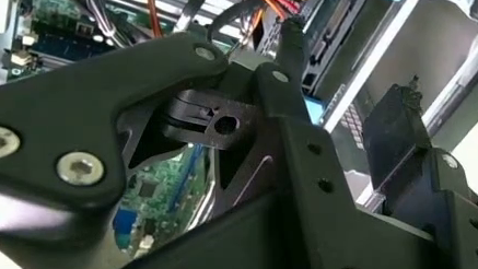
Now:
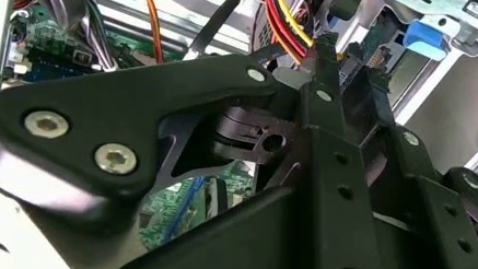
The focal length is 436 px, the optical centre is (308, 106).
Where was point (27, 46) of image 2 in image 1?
[34, 20]
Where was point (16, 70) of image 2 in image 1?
[25, 42]
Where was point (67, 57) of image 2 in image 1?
[70, 30]
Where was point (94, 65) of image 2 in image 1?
[95, 35]
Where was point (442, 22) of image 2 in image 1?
out of view
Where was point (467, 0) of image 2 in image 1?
out of view
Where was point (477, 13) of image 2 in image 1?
out of view
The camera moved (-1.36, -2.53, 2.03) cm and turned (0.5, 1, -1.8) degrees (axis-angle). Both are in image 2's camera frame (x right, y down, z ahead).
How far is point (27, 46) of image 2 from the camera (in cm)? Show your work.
Same point in image 1: (34, 20)
Lens distortion: small
Corrected for the turn = (34, 20) rotated by (-0.5, -1, 1.8) degrees = (27, 14)
Parallax in y = 14 - 46 = -32 px
Pixels from centre = 14 - 106 = -92 px
Depth = (focal length * move down - pixels from centre * move ahead) / parallax = (436 * (-2.53) - (-92) * 2.03) / (-32) = (-1103.08 - (-186.76)) / (-32) = -916.32 / (-32) = 28.6 cm
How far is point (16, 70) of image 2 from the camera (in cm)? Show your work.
Same point in image 1: (25, 42)
Lens distortion: small
Corrected for the turn = (25, 42) rotated by (-0.5, -1, 1.8) degrees = (17, 36)
Parallax in y = 36 - 70 = -34 px
Pixels from centre = 36 - 106 = -70 px
Depth = (focal length * move down - pixels from centre * move ahead) / parallax = (436 * (-2.53) - (-70) * 2.03) / (-34) = (-1103.08 - (-142.1)) / (-34) = -960.98 / (-34) = 28.3 cm
